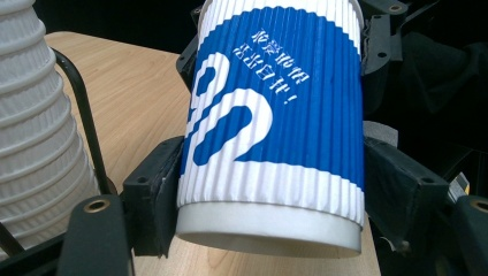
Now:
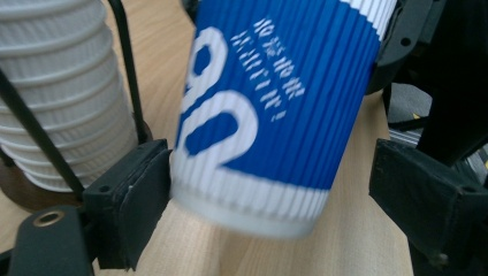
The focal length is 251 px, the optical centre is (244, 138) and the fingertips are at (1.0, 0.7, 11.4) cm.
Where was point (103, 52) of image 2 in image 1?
[61, 118]
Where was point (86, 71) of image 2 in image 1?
[46, 138]
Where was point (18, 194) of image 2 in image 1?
out of view
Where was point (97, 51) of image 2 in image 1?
[55, 118]
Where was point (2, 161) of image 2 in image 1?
out of view
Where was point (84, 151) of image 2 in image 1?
[36, 222]
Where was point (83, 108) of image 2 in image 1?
[42, 175]
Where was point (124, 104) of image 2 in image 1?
[86, 164]
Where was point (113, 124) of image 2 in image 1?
[74, 185]
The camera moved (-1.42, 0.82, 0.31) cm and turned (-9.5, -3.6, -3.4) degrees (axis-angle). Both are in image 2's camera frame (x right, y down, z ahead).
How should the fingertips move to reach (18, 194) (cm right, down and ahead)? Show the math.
In image 1: out of view, so can't triangulate
Depth by eye: about 16.9 cm
Right of the camera: about -15.4 cm
Down from the camera: about 3.9 cm
Offset = (right, down, depth) - fingertips = (-15.4, 3.9, 16.9) - (1.0, 0.7, 11.4) = (-16.4, 3.2, 5.5) cm
Is that point where the fingertips would close? no
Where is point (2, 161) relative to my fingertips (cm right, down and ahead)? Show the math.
In image 1: out of view, so can't triangulate
Depth by eye: about 17.8 cm
Right of the camera: about -17.3 cm
Down from the camera: about 1.7 cm
Offset = (right, down, depth) - fingertips = (-17.3, 1.7, 17.8) - (1.0, 0.7, 11.4) = (-18.3, 1.0, 6.4) cm
Is that point where the fingertips would close? no
